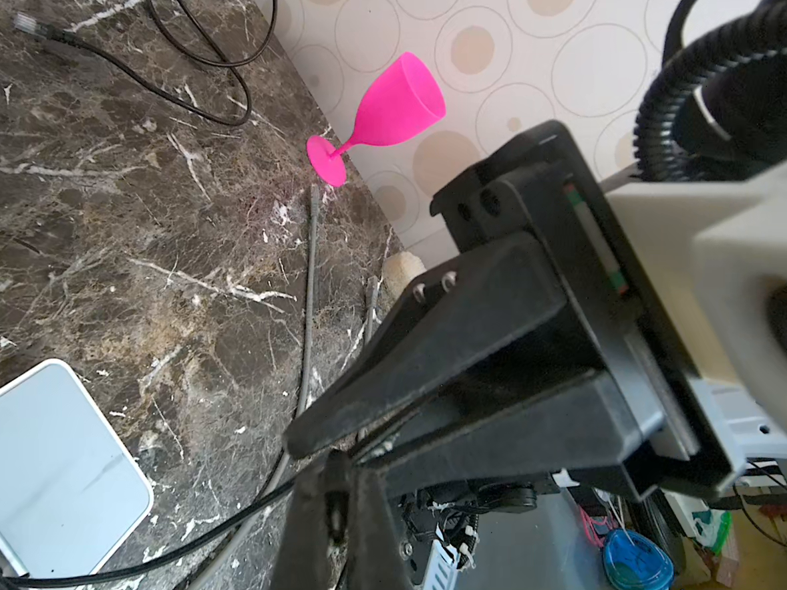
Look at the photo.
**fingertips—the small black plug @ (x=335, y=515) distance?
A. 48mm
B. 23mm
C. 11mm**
C. 11mm

